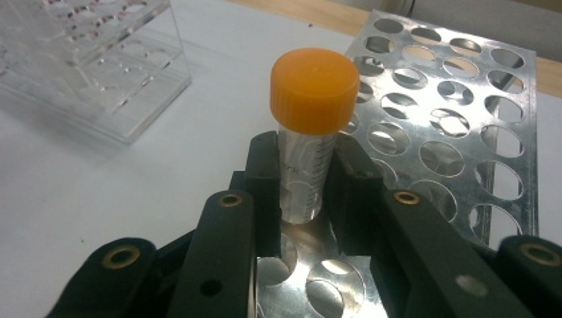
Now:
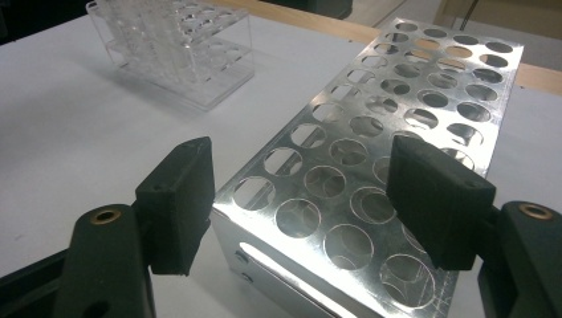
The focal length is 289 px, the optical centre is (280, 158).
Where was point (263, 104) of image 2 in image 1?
[206, 126]
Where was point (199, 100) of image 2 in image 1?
[116, 129]
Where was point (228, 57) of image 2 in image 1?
[151, 65]
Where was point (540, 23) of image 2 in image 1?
out of view
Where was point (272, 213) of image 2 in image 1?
out of view
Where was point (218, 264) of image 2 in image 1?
out of view
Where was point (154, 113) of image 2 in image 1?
[52, 152]
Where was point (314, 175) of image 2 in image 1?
out of view
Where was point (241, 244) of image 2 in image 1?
out of view
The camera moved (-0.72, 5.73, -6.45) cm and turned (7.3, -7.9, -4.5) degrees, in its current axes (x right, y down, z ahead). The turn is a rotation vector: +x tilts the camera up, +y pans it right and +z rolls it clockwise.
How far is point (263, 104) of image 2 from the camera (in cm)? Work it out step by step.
Same point in image 1: (206, 126)
Lens distortion: small
With the camera's turn undone = (206, 126) rotated by (-7.3, 7.9, 4.5) degrees = (249, 159)
Shift in y = 159 - 104 = 55 px
Pixels from centre = 159 - 158 = 1 px
Depth = (focal length * move down - pixels from centre * move ahead) / shift = (289 * 5.73 - 1 * (-6.45)) / 55 = (1655.97 - (-6.45)) / 55 = 1662.42 / 55 = 30.2 cm
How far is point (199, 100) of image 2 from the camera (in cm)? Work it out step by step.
Same point in image 1: (116, 129)
Lens distortion: small
With the camera's turn undone = (116, 129) rotated by (-7.3, 7.9, 4.5) degrees = (167, 156)
Shift in y = 156 - 100 = 56 px
Pixels from centre = 156 - 158 = -2 px
Depth = (focal length * move down - pixels from centre * move ahead) / shift = (289 * 5.73 - (-2) * (-6.45)) / 56 = (1655.97 - 12.9) / 56 = 1643.07 / 56 = 29.3 cm
